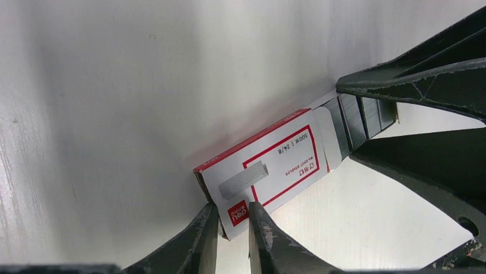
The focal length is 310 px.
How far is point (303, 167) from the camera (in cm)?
16.0
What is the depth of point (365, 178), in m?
0.207
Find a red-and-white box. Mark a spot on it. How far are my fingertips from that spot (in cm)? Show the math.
Where the fingertips would meet: pixel (231, 209), depth ~ 14.9 cm
Red-and-white box: pixel (261, 172), depth ~ 14.8 cm
Ahead = object depth - fingertip depth = 14.8 - 14.9 = -0.1 cm
Right of the fingertips ~ 1.4 cm
Down from the fingertips ~ -1.7 cm
Distance = sqrt(ahead**2 + right**2 + down**2) = sqrt((-0.1)**2 + 1.4**2 + (-1.7)**2) = 2.2 cm
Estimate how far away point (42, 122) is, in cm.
10.8
